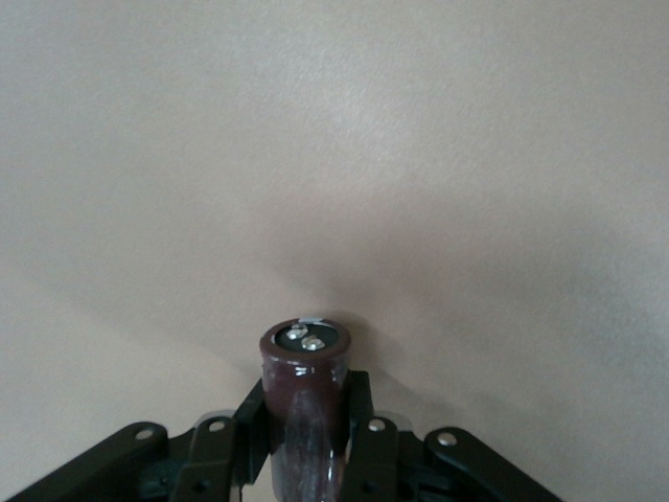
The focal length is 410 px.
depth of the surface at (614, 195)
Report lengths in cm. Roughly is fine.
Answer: 14 cm
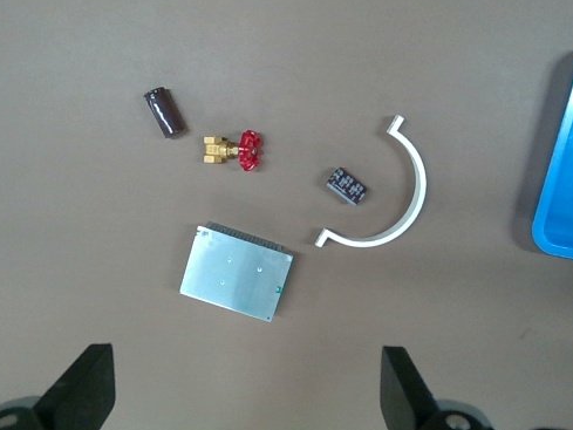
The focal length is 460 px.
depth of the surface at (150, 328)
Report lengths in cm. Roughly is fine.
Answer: 66 cm
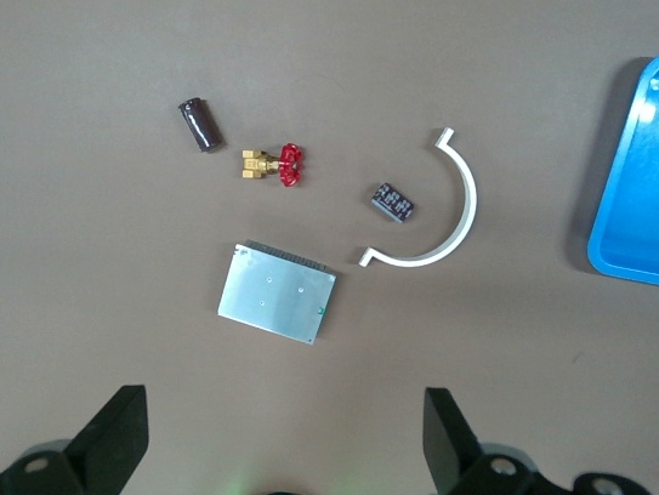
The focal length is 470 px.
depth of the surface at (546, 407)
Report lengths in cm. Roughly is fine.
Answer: 66 cm
